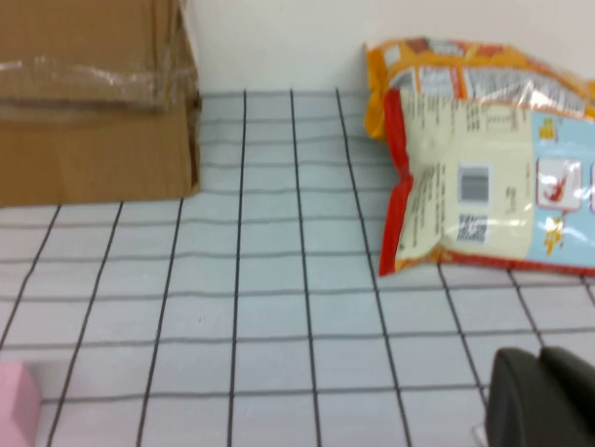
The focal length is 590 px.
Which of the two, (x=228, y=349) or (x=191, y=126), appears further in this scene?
(x=191, y=126)

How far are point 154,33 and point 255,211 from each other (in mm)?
159

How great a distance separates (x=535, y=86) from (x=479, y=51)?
0.071 m

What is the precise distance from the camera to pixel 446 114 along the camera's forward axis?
442mm

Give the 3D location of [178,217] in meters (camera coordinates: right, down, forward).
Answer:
(-0.095, -0.005, 0.474)

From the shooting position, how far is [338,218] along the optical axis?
478 millimetres

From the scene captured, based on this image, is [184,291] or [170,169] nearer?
[184,291]

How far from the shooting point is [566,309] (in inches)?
16.22

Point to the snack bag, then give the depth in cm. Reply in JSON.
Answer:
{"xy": [495, 182], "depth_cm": 40.9}

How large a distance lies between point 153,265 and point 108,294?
0.038m

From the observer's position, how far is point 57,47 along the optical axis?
15.00 inches

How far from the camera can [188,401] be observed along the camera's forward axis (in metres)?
0.346

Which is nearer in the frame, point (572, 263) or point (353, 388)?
point (353, 388)

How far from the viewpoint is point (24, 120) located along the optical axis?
41.8 centimetres

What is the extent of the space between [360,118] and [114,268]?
0.956ft

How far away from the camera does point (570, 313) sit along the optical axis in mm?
409

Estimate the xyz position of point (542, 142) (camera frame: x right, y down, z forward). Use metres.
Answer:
(0.170, -0.056, 0.415)

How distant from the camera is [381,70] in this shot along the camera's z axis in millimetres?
559
